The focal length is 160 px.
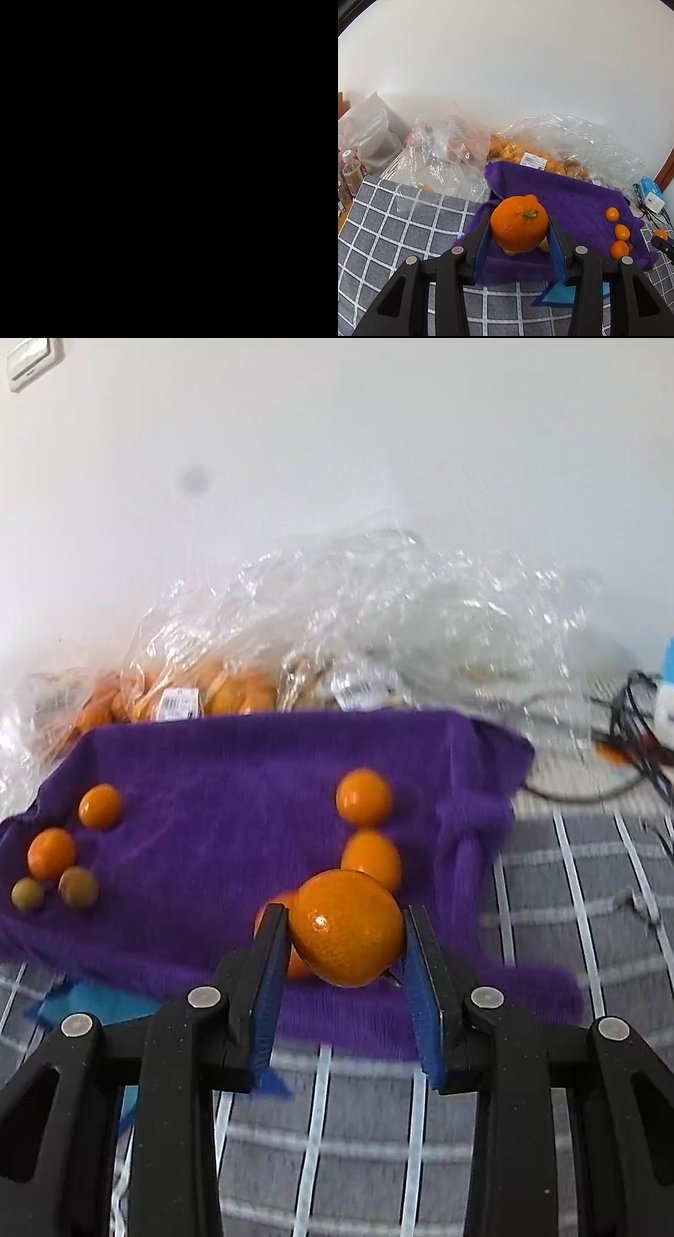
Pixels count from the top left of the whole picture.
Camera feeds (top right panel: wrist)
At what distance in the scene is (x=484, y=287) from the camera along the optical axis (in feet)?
0.51

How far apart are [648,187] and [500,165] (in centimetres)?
52.4

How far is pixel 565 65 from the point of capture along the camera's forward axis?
331 mm

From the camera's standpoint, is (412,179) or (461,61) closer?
(412,179)

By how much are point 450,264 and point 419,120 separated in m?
0.33

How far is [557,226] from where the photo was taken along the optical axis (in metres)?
0.10

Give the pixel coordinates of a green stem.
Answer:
[528,215]

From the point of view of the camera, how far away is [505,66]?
0.35 metres

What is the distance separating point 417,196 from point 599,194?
383mm

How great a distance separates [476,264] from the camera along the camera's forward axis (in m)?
0.07

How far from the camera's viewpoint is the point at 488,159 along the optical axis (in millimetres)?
385

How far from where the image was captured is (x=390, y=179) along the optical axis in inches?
9.31

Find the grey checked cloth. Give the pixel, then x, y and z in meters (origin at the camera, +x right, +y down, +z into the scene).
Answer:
[392, 222], at (-0.176, 0.077, 0.186)

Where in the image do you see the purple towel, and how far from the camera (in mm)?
[573, 196], 327 mm

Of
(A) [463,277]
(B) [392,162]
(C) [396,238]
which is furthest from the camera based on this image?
(B) [392,162]

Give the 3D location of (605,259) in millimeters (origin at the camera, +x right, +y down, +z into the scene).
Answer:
(52, 48, 62)

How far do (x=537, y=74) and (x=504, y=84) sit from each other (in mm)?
89

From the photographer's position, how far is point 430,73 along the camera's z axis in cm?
35.7

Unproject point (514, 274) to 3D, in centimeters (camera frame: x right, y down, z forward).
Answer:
(0.8, 12.2, 15.4)
